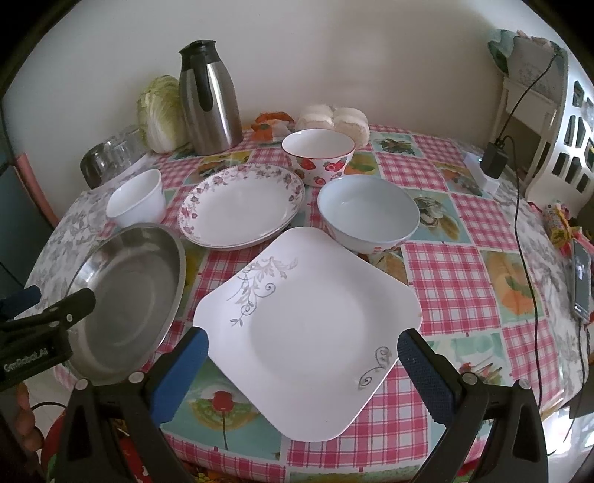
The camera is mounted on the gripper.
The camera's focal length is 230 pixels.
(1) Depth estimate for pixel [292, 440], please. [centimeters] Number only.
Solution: 14.5
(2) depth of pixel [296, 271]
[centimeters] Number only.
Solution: 24.0
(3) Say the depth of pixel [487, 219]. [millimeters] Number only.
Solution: 294
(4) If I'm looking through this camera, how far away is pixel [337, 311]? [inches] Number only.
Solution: 8.4
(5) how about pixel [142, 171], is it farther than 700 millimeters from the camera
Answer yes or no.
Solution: No.
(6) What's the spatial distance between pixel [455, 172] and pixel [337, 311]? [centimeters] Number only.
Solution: 40.6
